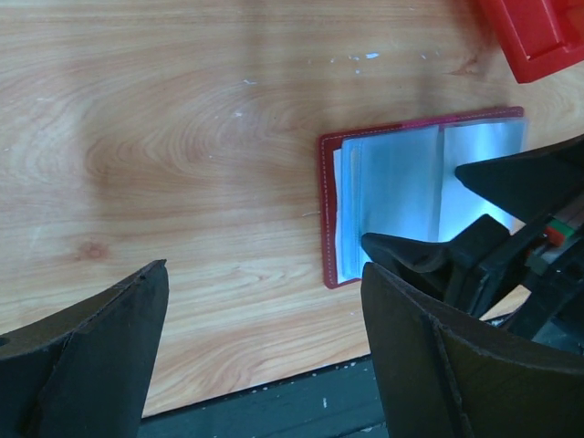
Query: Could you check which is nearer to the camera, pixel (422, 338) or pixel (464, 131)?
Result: Pixel (422, 338).
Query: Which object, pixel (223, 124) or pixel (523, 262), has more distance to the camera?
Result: Pixel (223, 124).
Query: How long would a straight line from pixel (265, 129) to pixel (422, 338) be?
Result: 0.163 m or so.
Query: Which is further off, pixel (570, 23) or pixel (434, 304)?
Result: Pixel (570, 23) is further.
